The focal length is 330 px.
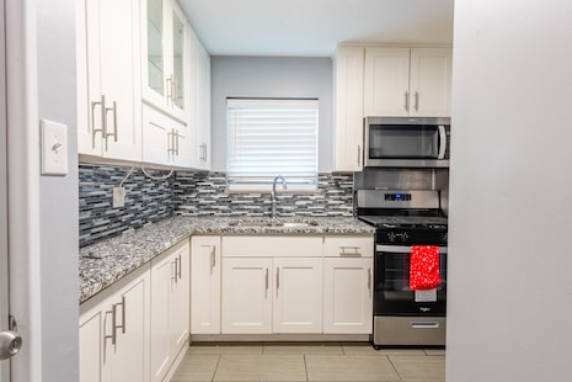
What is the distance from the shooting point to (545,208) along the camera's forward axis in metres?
0.59

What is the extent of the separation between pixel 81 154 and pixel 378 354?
7.44ft

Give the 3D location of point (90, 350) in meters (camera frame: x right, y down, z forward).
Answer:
(-0.65, 0.52, 1.13)

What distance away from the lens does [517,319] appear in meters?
0.67

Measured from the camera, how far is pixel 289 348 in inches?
97.8

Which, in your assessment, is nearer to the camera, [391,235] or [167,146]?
[167,146]

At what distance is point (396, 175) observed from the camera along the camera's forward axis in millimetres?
3018

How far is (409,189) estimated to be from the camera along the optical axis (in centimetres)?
302

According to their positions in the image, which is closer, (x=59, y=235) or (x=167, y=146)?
(x=59, y=235)

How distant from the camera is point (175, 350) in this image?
83.2 inches

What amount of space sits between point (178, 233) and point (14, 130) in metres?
1.53

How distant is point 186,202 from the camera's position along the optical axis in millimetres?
3061

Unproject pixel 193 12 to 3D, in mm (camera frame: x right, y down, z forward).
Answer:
(-623, -1208, 2149)

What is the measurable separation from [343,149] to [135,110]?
5.70ft

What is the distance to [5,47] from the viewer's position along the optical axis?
663mm

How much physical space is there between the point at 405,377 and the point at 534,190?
195cm

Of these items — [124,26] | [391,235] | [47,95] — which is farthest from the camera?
[391,235]

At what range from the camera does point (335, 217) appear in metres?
3.06

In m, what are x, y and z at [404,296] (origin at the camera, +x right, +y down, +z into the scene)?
(0.87, 0.76, 2.44)

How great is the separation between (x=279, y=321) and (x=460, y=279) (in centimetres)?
182

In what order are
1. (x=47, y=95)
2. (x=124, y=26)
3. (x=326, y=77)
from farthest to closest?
1. (x=326, y=77)
2. (x=124, y=26)
3. (x=47, y=95)

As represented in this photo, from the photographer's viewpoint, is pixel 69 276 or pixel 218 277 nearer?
pixel 69 276

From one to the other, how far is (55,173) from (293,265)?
188cm
